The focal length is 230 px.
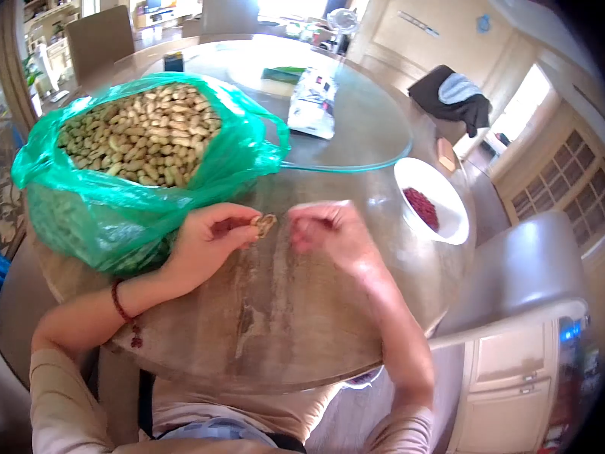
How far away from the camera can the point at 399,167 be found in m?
0.485

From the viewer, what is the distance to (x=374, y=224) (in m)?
0.411

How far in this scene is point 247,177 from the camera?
271 mm

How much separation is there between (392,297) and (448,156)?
61.8cm

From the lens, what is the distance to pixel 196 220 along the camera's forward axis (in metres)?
0.213

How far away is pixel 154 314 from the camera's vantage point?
0.751 feet

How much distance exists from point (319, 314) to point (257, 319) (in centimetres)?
8.3

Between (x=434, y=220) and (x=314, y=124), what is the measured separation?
0.318m

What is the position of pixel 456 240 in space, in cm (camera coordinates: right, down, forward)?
(30.4, 2.4, 38.4)

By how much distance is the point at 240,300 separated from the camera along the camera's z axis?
0.902ft

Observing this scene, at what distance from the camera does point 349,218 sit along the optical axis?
26.1 centimetres

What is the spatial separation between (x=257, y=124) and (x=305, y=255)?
0.669 ft

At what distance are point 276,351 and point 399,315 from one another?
0.156m

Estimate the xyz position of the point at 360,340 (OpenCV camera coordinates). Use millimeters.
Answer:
(84, 156, 290)

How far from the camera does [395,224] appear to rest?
0.419 meters

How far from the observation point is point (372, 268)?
0.242 m

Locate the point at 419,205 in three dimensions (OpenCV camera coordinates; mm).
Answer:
(248, -47, 448)

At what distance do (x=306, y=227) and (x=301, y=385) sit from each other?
21.0cm
